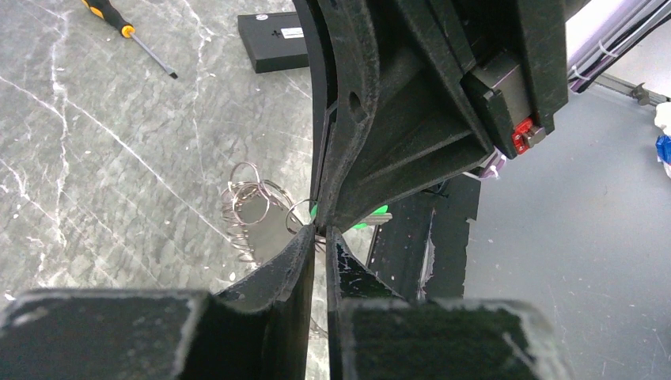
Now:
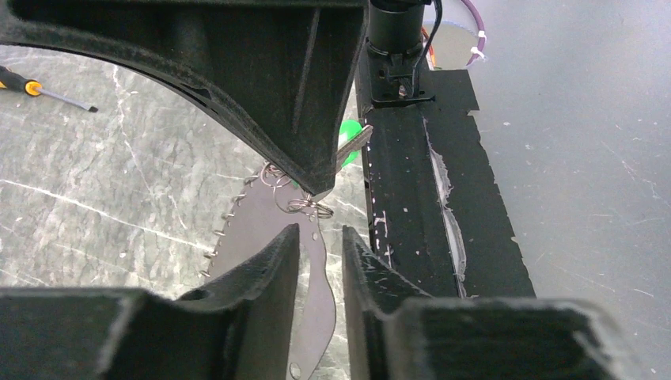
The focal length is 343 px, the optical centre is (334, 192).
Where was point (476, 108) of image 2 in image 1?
[474, 218]
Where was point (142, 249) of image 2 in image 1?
[183, 224]
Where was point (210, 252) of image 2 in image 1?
[237, 249]
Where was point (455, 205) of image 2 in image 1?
[429, 290]
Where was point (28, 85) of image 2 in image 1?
[125, 28]
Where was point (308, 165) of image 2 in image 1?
moved
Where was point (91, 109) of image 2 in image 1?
[172, 74]
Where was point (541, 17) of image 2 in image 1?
[552, 161]
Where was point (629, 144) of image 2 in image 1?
[565, 295]
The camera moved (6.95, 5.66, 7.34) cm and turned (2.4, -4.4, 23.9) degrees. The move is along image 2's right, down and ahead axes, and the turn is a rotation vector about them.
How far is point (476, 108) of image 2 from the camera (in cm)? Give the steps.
Match in image 1: (474, 218)
Lens distortion: small
Corrected for the turn = (474, 218) rotated by (-2.4, 4.4, -23.9) degrees = (507, 167)
Parallax in y = 167 - 108 = 59 px
Pixels from centre = 167 - 192 = -25 px
Depth = (focal length * move down - pixels from centre * move ahead) / parallax = (343 * 5.66 - (-25) * 7.34) / 59 = (1941.38 - (-183.5)) / 59 = 2124.88 / 59 = 36.0 cm
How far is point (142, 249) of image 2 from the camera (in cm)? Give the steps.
Match in image 1: (183, 224)
Lens distortion: small
Corrected for the turn = (183, 224) rotated by (-2.4, 4.4, -23.9) degrees = (240, 289)
Parallax in x = 240 - 142 = 98 px
Pixels from centre = 240 - 334 = -94 px
Depth = (focal length * move right - pixels from centre * move ahead) / parallax = (343 * 6.95 - (-94) * 7.34) / 98 = (2383.85 - (-689.96)) / 98 = 3073.81 / 98 = 31.4 cm
